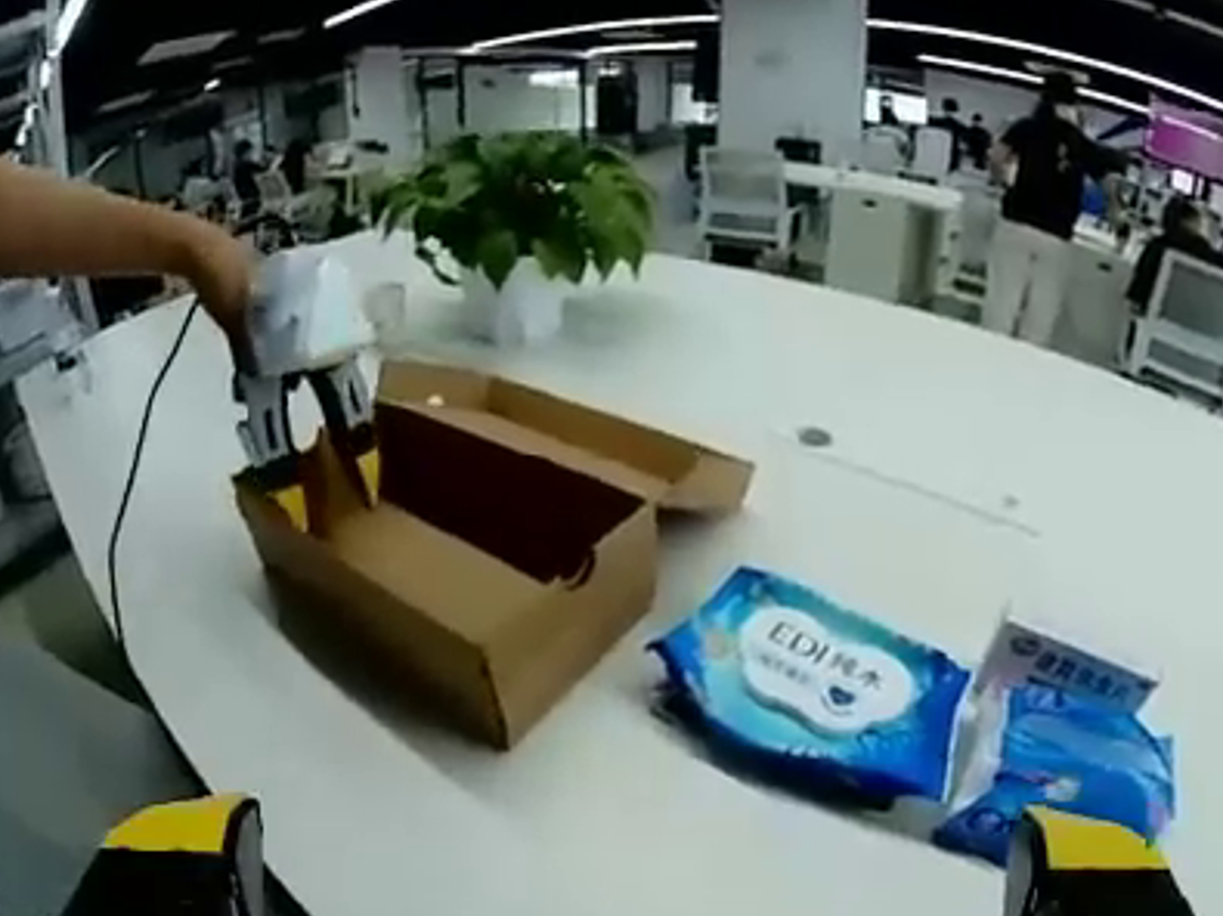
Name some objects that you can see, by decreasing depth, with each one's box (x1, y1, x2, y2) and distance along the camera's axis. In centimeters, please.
1. white office chair: [861, 124, 910, 176], 452.2 cm
2. white office chair: [700, 149, 796, 257], 315.2 cm
3. white office chair: [932, 183, 1000, 325], 271.1 cm
4. green potted plant: [378, 130, 653, 344], 74.5 cm
5. brown cardboard box: [235, 362, 752, 749], 50.0 cm
6. blue wet wipes pack: [650, 566, 969, 808], 35.6 cm
7. blue wet wipes pack: [932, 684, 1177, 866], 26.5 cm

